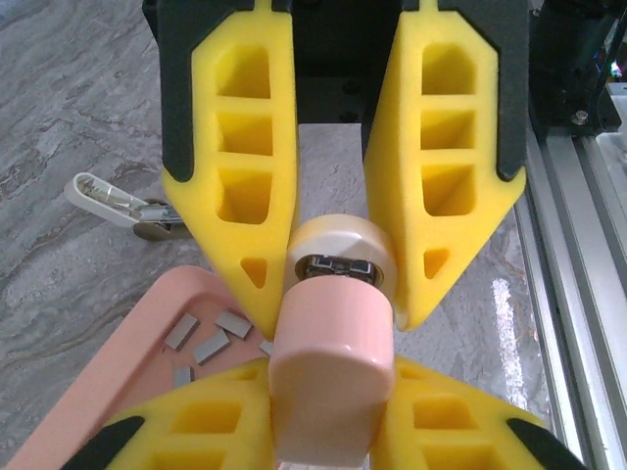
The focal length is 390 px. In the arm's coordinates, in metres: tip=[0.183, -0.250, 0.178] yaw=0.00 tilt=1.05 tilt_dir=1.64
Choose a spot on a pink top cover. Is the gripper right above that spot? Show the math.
Pink top cover: at (328, 393)
Where the gripper would land: (323, 380)
Gap right in the image ≈ 0.005 m
Gap up in the image ≈ -0.009 m
Image right, in the arm's axes = (cos(yaw), sin(yaw)) = (cos(0.00), sin(0.00)) = (1.000, 0.000)
Image up, in the arm's axes = (-sin(yaw), cos(yaw)) = (0.000, 1.000)
Move = gap right * image right + gap up * image up = 0.005 * (1.000, 0.000) + (-0.009) * (0.000, 1.000) = (0.005, -0.009) m
Goal = tip + move = (0.183, -0.250) + (0.005, -0.009) = (0.188, -0.259) m
Distance to move = sqrt(0.005^2 + (-0.009)^2) = 0.010 m
Lined up (within 0.02 m)? 0.010 < 0.02, so yes
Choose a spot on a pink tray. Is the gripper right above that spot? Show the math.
Pink tray: at (119, 372)
Where the gripper would land: (323, 380)
Gap right in the image ≈ -0.153 m
Gap up in the image ≈ 0.042 m
Image right, in the arm's axes = (cos(yaw), sin(yaw)) = (cos(0.00), sin(0.00)) = (1.000, 0.000)
Image up, in the arm's axes = (-sin(yaw), cos(yaw)) = (0.000, 1.000)
Move = gap right * image right + gap up * image up = -0.153 * (1.000, 0.000) + 0.042 * (0.000, 1.000) = (-0.153, 0.042) m
Goal = tip + move = (0.183, -0.250) + (-0.153, 0.042) = (0.030, -0.208) m
Distance to move = sqrt((-0.153)^2 + 0.042^2) = 0.159 m
Lined up (within 0.02 m)? 0.159 >= 0.02, so no
